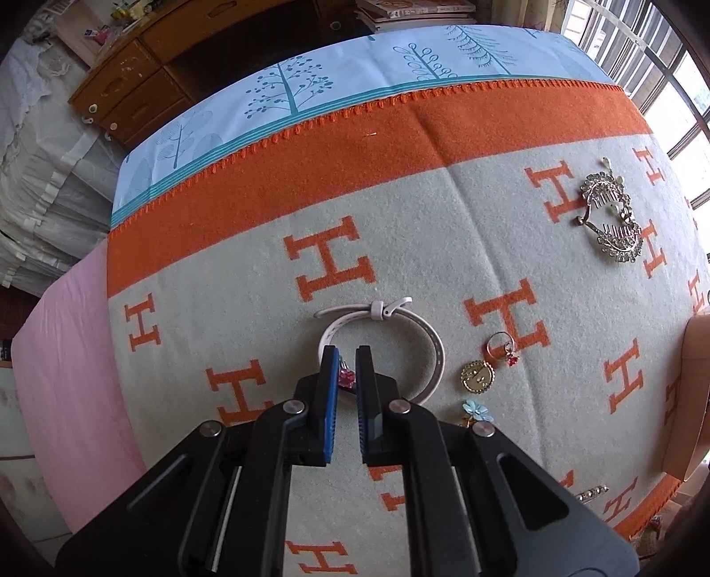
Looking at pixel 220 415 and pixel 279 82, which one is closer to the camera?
pixel 220 415

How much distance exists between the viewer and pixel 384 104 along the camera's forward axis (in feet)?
0.596

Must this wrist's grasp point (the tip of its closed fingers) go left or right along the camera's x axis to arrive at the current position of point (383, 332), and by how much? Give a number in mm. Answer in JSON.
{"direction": "right", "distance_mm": 20}

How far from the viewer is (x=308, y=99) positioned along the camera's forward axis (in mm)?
199

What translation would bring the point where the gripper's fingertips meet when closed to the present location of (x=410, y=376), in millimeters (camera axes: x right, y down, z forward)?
(35, 21, 15)

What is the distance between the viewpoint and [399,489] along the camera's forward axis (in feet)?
0.429

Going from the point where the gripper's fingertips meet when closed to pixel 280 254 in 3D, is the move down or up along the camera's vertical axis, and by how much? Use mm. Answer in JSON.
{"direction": "up", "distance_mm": 50}

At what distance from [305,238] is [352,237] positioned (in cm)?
3.0

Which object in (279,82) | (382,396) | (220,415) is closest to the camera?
(382,396)

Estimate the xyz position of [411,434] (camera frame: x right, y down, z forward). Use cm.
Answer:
(1.8, 4.3, 6.5)

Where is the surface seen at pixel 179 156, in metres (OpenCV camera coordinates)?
(-0.169, -0.123, 0.215)

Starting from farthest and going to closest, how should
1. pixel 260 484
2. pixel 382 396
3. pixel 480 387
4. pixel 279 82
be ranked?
pixel 279 82 > pixel 480 387 > pixel 382 396 > pixel 260 484

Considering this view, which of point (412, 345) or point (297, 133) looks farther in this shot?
point (297, 133)

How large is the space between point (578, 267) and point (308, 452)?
0.190 meters

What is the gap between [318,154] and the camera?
0.182m

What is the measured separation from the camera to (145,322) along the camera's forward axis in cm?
18.4

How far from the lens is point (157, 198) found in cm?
20.6

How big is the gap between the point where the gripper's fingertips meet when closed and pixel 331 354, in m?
0.021

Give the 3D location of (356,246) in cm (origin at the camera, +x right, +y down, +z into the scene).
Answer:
(0.5, -2.0, 16.4)

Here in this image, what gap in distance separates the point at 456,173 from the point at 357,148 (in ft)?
0.233

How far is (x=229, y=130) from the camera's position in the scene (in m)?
0.208

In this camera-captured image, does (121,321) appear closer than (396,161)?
No

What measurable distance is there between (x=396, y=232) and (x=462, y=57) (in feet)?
0.687

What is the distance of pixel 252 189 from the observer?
0.612 ft

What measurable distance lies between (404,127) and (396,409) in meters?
0.182

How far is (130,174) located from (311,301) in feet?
0.935

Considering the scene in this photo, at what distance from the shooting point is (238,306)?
0.171m
